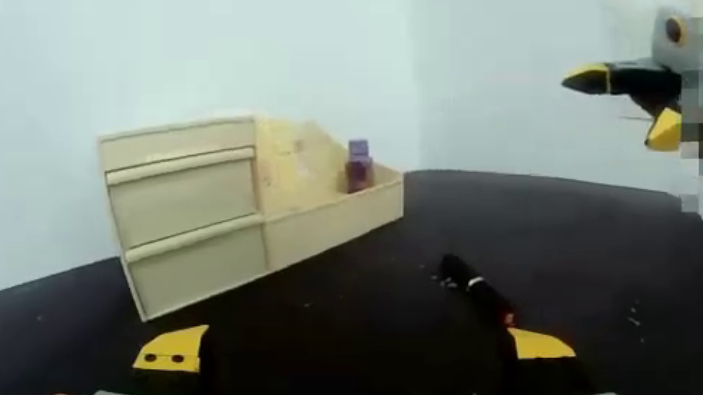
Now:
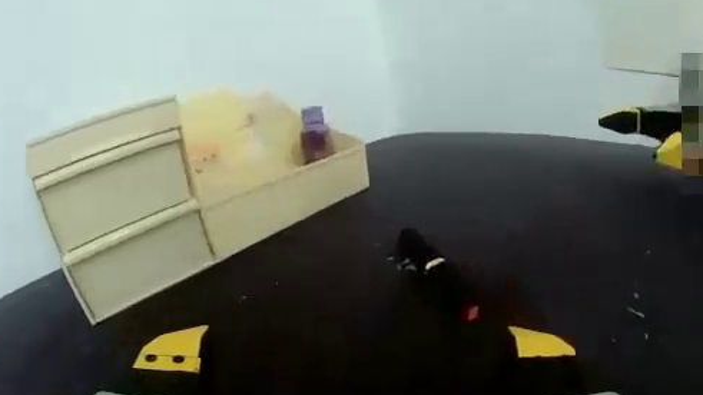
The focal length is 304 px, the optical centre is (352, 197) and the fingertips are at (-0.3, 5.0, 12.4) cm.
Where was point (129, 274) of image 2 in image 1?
[188, 276]
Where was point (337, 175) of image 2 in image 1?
[378, 204]
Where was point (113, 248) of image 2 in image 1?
[178, 250]
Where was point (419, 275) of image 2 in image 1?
[460, 291]
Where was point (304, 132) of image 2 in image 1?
[349, 162]
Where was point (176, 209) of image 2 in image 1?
[242, 220]
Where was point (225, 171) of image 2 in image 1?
[279, 190]
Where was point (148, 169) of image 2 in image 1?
[218, 180]
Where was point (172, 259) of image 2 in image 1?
[233, 266]
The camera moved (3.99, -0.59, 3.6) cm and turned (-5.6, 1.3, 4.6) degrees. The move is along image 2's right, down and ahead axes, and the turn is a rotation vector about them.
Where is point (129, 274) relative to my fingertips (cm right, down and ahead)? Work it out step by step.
Match in image 1: (188, 276)
Lens distortion: too large to triangulate
Estimated depth ≈ 18.6 cm
Right of the camera ≈ -17.5 cm
Down from the camera ≈ 6.1 cm
Offset = (right, down, depth) - fingertips = (-17.5, 6.1, 18.6) - (-0.3, 5.0, 12.4) = (-17.2, 1.1, 6.2) cm
Would closing now pinch that exact spot? no
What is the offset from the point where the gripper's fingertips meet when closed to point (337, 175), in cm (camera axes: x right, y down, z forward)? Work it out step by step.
Match in image 1: (378, 204)
Lens distortion: small
Corrected for the turn = (378, 204) rotated by (5.6, -1.3, -4.6) degrees = (370, 172)
Parallax in x = 370 - 337 = 33 px
Pixels from centre = 370 - 352 = 18 px
Depth = (focal length · move right - pixels from centre · move ahead) / parallax = (304 · 3.99 - 18 · 3.6) / 33 = (1212.96 - 64.8) / 33 = 1148.16 / 33 = 34.8 cm
Right of the camera = (x - centre x) · depth / focal length = (337 - 352) · 34.8 / 304 = -1.7 cm
Down from the camera = (y - centre y) · depth / focal length = (175 - 197) · 34.8 / 304 = -2.5 cm
Offset = (right, down, depth) - fingertips = (-1.7, -2.5, 34.8) - (-0.3, 5.0, 12.4) = (-1.4, -7.5, 22.4) cm
Would closing now pinch that exact spot? no
